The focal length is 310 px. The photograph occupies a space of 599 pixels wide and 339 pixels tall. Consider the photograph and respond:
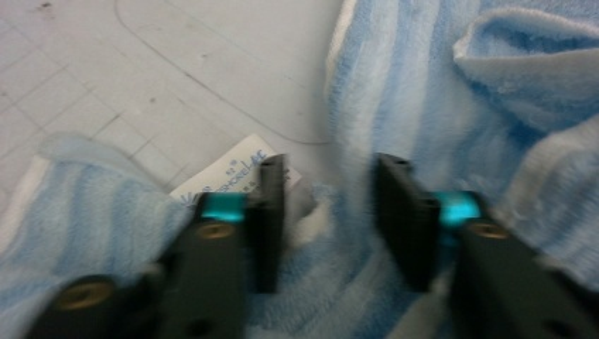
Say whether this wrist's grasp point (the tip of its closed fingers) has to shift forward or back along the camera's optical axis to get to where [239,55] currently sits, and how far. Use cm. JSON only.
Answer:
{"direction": "forward", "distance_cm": 2.3}

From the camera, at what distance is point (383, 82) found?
0.338 ft

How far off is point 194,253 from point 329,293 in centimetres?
3.8

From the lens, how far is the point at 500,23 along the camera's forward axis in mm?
109

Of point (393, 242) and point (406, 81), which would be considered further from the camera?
point (406, 81)

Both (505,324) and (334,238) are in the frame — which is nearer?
(505,324)

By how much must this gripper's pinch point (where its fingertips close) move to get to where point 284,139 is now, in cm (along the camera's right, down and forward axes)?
(-1.4, -2.0, 0.7)

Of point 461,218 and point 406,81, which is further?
point 406,81

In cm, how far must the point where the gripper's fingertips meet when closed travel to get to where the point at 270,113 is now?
3.9

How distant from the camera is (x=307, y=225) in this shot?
8.8 cm

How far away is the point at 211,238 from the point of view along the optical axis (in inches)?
2.67

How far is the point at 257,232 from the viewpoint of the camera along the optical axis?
0.249ft

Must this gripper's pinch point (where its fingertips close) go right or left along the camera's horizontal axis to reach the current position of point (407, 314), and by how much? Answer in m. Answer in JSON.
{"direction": "right", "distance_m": 0.020}

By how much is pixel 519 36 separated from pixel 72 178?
0.16 metres

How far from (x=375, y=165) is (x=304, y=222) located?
0.090ft

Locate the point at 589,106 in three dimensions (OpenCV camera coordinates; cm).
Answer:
(8.4, -1.8, 8.8)

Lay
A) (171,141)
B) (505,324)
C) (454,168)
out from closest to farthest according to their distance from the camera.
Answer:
(505,324) < (454,168) < (171,141)

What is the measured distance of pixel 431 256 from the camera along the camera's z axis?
7.6 centimetres

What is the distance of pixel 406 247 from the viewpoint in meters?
0.08

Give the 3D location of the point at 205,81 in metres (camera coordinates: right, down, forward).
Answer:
(-0.039, -0.038, 0.130)

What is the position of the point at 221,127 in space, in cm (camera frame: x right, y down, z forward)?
(-3.1, -1.7, 12.1)

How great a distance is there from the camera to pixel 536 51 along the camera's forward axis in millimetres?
105

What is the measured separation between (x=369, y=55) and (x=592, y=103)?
66 mm

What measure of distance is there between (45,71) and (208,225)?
124mm

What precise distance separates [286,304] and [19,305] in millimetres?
71

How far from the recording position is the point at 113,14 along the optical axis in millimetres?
147

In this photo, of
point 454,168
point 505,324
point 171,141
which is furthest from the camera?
point 171,141
